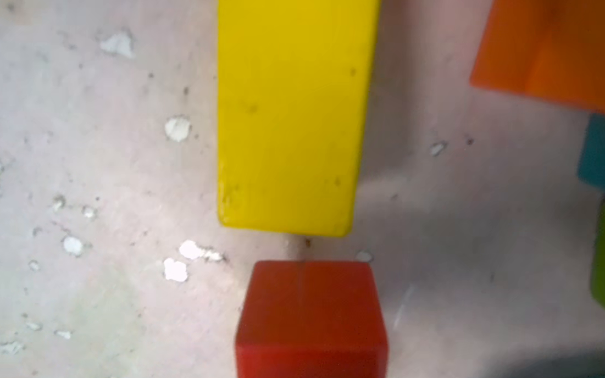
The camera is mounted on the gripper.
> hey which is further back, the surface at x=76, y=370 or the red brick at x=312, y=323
Between the surface at x=76, y=370 and the red brick at x=312, y=323, the greater distance from the camera belongs to the surface at x=76, y=370.
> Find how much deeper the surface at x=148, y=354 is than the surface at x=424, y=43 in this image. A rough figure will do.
The depth gap between the surface at x=424, y=43 and the farther surface at x=148, y=354 is 28 millimeters.
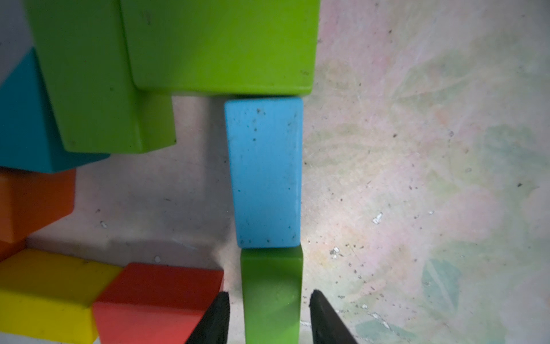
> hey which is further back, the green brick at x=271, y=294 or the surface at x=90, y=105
Between the green brick at x=271, y=294 and the surface at x=90, y=105, the greater distance from the camera belongs to the green brick at x=271, y=294.
